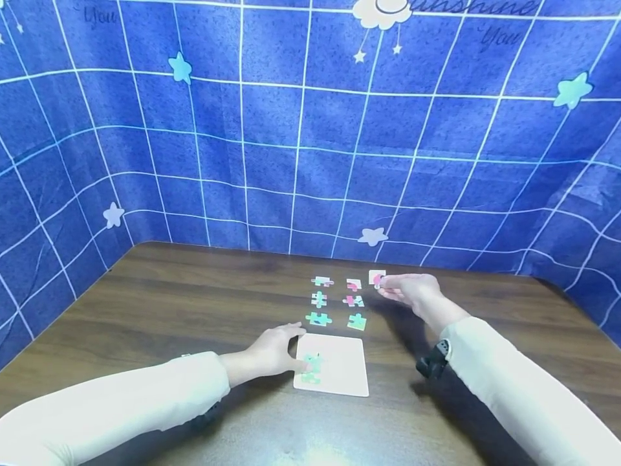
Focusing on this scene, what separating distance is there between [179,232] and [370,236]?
1.559 feet

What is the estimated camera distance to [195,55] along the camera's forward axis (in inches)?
18.91

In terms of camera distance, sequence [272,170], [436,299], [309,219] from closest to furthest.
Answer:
[436,299] → [272,170] → [309,219]

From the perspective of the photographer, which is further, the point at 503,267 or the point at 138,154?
the point at 503,267

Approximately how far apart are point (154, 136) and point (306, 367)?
556 mm

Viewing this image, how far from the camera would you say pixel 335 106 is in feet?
1.700

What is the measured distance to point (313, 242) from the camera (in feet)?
2.443

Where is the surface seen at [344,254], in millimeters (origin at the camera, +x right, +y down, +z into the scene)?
(82, 57, 765)

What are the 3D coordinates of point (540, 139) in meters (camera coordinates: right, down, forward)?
(0.378, -0.172, 0.554)

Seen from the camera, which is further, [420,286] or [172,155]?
[172,155]

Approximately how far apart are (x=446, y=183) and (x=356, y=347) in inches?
14.37

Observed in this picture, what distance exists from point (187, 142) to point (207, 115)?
84 mm

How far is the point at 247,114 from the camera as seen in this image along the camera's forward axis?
52.9cm

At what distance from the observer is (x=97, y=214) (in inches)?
24.27

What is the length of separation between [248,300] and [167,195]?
334 mm

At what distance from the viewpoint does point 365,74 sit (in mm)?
479

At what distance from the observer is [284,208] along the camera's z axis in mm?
667

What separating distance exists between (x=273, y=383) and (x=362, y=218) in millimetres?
385

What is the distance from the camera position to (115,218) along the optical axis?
67.1 centimetres

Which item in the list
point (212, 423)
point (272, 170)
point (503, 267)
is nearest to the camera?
point (212, 423)

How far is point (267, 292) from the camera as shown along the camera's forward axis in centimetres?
63.7

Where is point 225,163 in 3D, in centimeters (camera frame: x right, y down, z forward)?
(-17.3, -15.7, 61.1)

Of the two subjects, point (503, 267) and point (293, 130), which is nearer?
point (293, 130)
